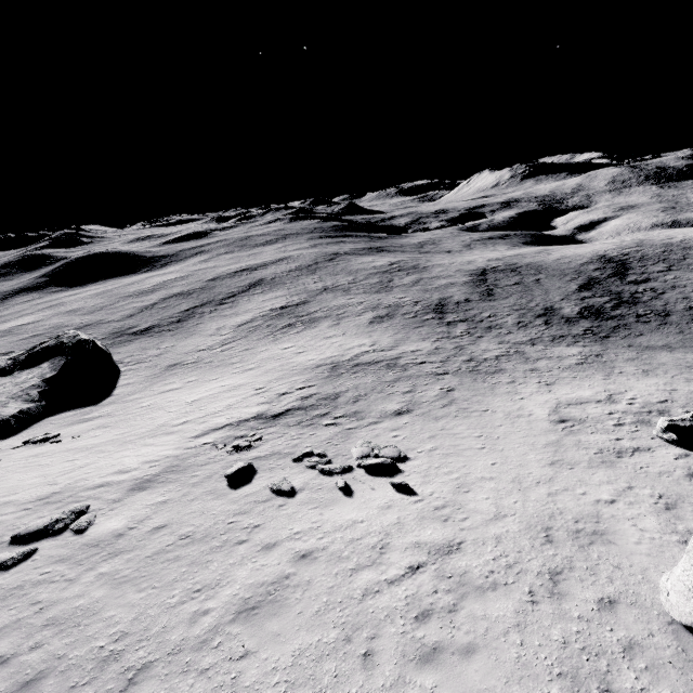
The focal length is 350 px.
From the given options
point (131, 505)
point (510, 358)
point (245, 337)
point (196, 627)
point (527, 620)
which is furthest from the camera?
point (245, 337)

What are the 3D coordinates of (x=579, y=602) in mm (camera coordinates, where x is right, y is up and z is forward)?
(5098, -5595, 7570)

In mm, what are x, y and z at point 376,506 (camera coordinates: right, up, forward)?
(992, -5322, 11547)

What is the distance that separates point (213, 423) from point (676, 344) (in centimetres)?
3736

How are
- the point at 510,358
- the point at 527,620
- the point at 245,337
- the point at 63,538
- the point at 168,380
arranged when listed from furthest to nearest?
the point at 245,337, the point at 168,380, the point at 510,358, the point at 63,538, the point at 527,620

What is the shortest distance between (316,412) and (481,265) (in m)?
49.1

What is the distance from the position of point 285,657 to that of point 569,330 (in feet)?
118

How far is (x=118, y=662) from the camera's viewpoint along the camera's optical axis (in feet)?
23.5

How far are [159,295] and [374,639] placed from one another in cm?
8347

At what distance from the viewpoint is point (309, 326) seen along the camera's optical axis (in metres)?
42.9

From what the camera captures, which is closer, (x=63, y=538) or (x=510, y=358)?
(x=63, y=538)

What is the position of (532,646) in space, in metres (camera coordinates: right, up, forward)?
(3.63, -5.87, 6.77)

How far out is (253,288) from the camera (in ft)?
224

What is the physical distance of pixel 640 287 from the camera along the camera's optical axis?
42.0 metres

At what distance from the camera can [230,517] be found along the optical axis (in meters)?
11.6

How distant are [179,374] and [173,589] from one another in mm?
29578

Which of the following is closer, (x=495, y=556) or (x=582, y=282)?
(x=495, y=556)

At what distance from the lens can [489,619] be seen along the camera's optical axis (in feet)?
24.1

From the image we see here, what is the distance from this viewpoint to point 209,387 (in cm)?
2811

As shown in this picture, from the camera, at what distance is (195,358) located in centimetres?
4009

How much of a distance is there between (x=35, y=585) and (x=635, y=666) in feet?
46.0

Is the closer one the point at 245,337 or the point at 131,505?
the point at 131,505

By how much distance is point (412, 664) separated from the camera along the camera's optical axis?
663cm
